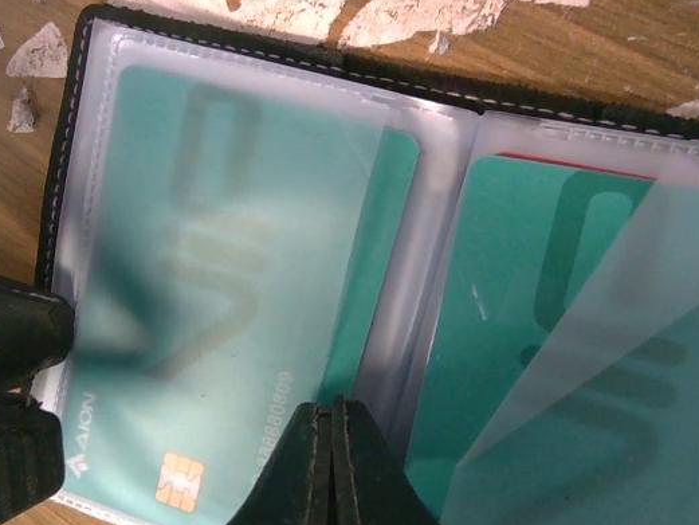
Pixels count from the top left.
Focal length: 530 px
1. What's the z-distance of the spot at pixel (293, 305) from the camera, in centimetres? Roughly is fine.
Roughly 9 cm
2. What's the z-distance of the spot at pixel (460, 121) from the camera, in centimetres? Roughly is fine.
Roughly 8 cm
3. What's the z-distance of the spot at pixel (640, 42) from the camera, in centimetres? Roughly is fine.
Roughly 8 cm
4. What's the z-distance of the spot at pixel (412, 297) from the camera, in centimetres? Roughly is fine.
Roughly 9 cm
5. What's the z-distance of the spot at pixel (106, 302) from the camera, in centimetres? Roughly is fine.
Roughly 10 cm
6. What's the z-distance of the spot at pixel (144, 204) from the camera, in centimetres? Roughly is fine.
Roughly 9 cm
